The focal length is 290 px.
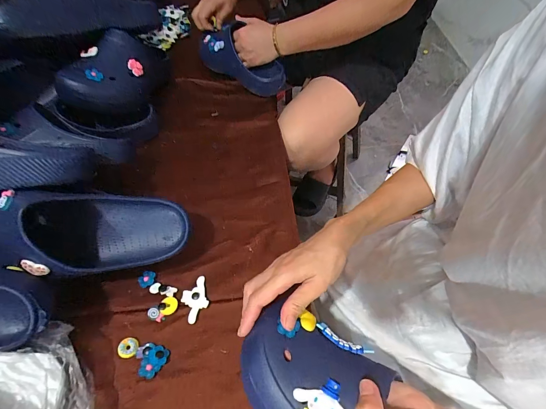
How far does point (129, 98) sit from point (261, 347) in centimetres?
50.8

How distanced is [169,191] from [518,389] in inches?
19.87

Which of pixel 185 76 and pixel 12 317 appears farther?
pixel 185 76

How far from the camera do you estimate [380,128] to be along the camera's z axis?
4.804 feet

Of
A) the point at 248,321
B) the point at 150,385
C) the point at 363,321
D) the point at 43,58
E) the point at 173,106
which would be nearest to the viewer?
the point at 248,321

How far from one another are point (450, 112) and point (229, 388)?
16.71 inches

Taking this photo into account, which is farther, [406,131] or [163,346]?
[406,131]

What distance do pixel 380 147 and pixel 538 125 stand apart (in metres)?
1.259

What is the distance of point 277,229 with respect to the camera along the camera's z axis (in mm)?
464

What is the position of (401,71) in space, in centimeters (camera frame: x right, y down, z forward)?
(32.7, -33.7, 73.2)

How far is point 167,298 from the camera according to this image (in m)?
0.411

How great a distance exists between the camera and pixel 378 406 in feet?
0.732

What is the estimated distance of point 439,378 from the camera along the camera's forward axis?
0.346 m

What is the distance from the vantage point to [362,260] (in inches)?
19.57

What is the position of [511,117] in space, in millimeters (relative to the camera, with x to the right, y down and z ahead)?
(211, -77, 251)

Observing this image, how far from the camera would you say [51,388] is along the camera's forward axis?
0.328m

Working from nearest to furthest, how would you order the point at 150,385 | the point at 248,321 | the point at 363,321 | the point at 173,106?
the point at 248,321 → the point at 150,385 → the point at 363,321 → the point at 173,106

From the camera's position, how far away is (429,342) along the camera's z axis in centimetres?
35.9

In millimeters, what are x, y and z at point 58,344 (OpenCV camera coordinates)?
(-245, 161, 336)

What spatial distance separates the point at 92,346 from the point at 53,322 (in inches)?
2.34

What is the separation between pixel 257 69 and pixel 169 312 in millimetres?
532

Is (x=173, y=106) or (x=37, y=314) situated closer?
(x=37, y=314)

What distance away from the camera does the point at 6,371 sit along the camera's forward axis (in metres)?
0.312
